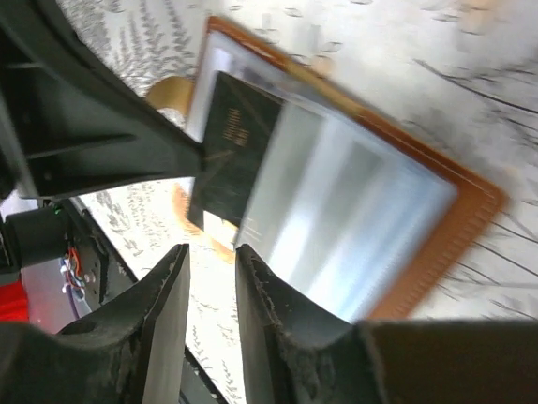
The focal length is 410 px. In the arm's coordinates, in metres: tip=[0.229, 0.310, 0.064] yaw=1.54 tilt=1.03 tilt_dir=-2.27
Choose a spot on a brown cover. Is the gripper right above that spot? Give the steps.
Brown cover: pixel (479, 202)
Spot straight below the gripper: (299, 222)
Offset right in the image ≈ 0.063 m
Offset up in the image ≈ 0.023 m
Image right, in the arm's axes = (cos(yaw), sin(yaw)) = (cos(1.54), sin(1.54)) = (0.031, 1.000)
Image up, in the arm's axes = (-sin(yaw), cos(yaw)) = (-1.000, 0.031)
Move = offset right × image right + offset up × image up = 0.063 × (0.031, 1.000) + 0.023 × (-1.000, 0.031) = (-0.021, 0.064) m
New position = tip + move = (0.229, 0.310) + (-0.021, 0.064) = (0.208, 0.374) m
Distance to move = √((-0.021)² + 0.064²) = 0.067 m
Lined up (within 0.02 m)? 0.067 ≥ 0.02, so no
